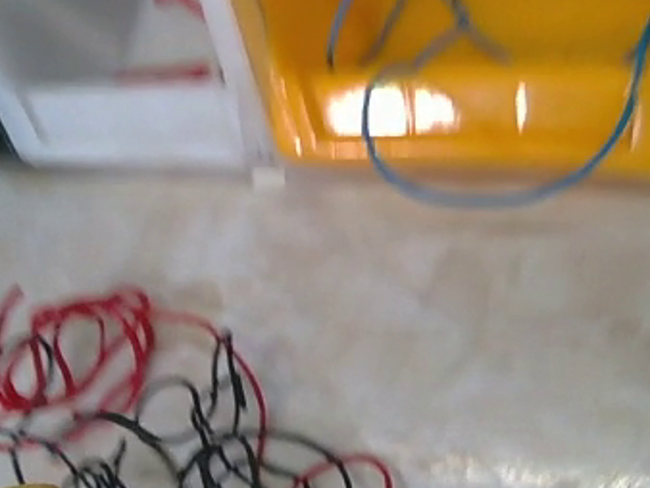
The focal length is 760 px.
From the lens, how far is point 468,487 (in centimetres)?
21.2

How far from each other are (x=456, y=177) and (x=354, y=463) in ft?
0.309

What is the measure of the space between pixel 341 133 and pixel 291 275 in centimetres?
6.1

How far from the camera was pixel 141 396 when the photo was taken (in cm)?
27.5

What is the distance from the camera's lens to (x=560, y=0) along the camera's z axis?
0.770 feet

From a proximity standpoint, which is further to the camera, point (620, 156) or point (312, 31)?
point (312, 31)

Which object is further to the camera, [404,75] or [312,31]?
[312,31]

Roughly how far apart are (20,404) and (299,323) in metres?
0.121

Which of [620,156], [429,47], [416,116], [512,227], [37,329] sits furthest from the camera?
[37,329]

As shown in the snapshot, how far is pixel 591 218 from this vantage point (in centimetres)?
21.6

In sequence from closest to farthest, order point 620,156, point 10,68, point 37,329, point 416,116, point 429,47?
point 620,156 < point 416,116 < point 429,47 < point 10,68 < point 37,329

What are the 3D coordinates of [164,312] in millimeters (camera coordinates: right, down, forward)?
(-59, 25, 282)

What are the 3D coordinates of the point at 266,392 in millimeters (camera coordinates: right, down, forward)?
(-19, 49, 251)

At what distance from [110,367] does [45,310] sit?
4.5cm

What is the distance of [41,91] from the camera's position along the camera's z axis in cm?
27.5

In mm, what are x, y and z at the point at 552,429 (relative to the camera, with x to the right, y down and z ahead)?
(62, 51, 205)

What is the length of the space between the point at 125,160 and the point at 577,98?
160 mm

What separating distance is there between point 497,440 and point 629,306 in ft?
0.172

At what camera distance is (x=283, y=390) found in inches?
9.78

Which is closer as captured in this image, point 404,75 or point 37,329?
point 404,75

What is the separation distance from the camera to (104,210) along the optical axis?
1.019 ft

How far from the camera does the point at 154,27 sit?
322 millimetres

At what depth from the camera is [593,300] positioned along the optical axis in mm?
209
